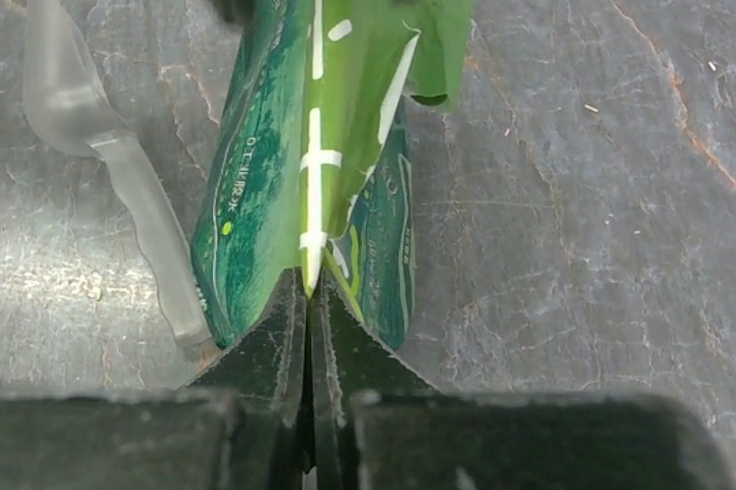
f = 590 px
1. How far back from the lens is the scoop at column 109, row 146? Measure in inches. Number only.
12.0
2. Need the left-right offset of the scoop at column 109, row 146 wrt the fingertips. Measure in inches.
4.1 left
